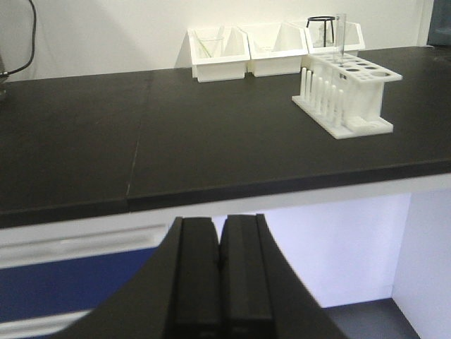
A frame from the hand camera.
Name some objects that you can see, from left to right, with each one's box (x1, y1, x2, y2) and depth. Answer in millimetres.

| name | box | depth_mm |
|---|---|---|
| white plastic bin | [188, 26, 250, 82] | 1115 |
| white plastic bin | [240, 23, 308, 77] | 1123 |
| white plastic bin | [290, 20, 365, 56] | 974 |
| white test tube rack | [292, 54, 402, 139] | 597 |

